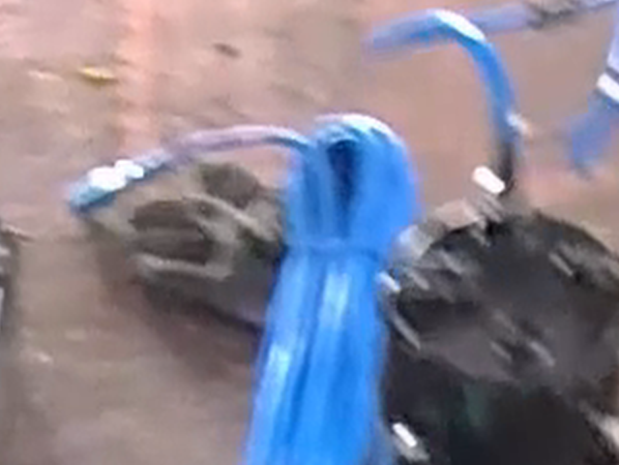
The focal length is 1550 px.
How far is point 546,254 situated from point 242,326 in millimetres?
316

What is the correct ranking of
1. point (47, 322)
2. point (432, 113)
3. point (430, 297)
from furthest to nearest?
point (432, 113), point (47, 322), point (430, 297)

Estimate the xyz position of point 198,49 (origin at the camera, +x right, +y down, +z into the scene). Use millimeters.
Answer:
(-73, -119, 1009)

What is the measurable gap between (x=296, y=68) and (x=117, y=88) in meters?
0.115

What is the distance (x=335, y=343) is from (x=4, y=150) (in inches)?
10.82

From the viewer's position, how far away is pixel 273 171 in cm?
88.0

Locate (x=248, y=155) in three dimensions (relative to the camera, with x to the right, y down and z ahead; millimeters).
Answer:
(-35, -43, 880)

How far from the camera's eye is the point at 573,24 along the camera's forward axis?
0.780 meters

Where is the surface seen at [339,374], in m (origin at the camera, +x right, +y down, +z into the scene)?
(0.015, 0.070, 0.759)

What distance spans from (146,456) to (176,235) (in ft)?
0.451

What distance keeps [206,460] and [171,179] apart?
0.181 meters

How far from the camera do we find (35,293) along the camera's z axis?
86.0cm

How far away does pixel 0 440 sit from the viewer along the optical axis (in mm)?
775

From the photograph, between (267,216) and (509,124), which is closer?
(509,124)

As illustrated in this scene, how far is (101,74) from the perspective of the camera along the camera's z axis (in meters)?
0.969

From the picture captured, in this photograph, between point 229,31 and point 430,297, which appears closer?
point 430,297

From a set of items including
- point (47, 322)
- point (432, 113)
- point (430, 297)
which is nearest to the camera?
point (430, 297)

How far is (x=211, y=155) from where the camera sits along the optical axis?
88.4 centimetres

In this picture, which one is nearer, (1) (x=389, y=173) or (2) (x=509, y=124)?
(2) (x=509, y=124)

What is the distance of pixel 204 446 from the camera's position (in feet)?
2.559

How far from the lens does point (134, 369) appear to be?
2.746ft

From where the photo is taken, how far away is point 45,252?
87.0 centimetres

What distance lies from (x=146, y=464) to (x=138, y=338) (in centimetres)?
9.0
